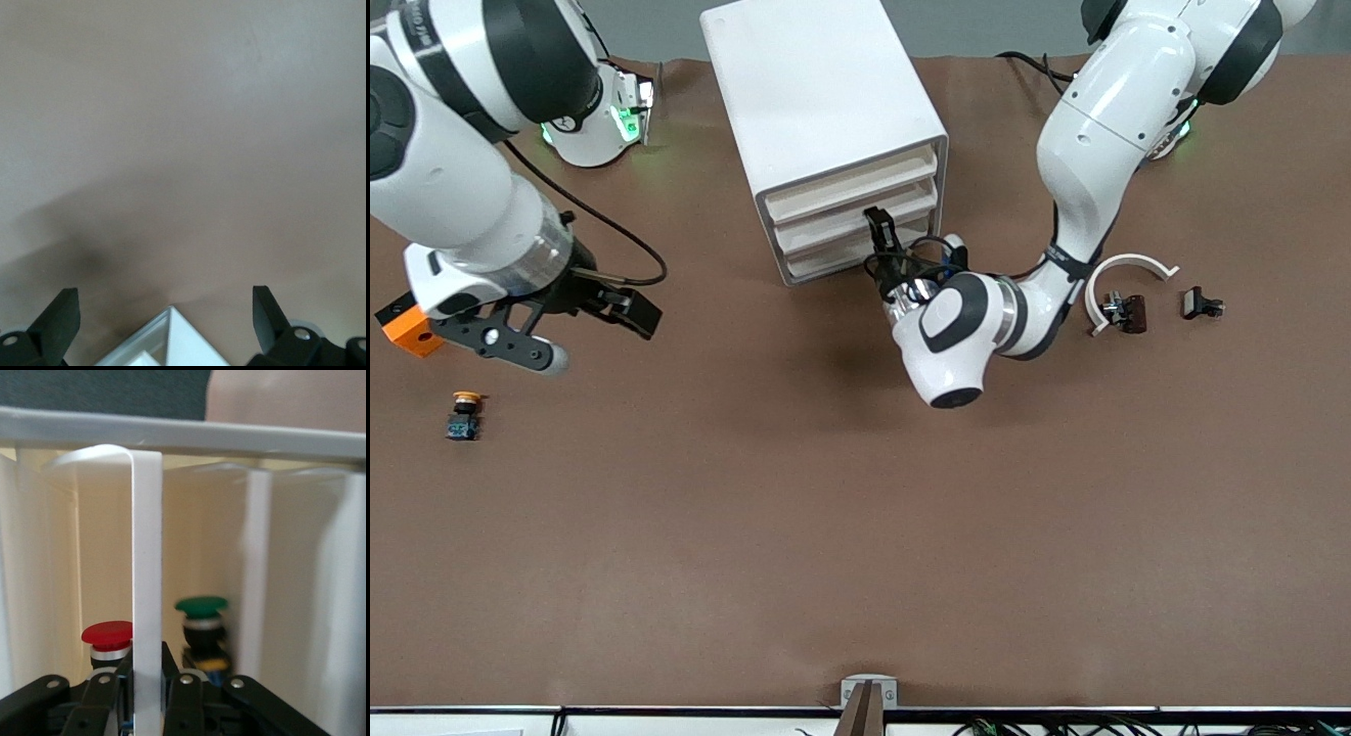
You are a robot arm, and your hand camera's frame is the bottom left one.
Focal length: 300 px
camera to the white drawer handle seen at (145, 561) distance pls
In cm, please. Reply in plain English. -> Measured from the camera, the white drawer handle seen at (145, 561) is 12 cm away.
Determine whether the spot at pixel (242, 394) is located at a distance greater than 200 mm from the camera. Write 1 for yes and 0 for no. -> 1
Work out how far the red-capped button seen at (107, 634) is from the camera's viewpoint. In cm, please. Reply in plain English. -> In this image, the depth of the red-capped button seen at (107, 634) is roughly 16 cm.
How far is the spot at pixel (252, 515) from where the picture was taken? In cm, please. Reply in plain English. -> The depth of the spot at pixel (252, 515) is 17 cm.
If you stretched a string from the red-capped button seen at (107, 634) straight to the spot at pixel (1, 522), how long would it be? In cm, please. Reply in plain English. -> distance from the red-capped button seen at (107, 634) to the spot at pixel (1, 522) is roughly 8 cm
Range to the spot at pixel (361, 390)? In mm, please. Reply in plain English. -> The distance from the camera to the spot at pixel (361, 390) is 213 mm.
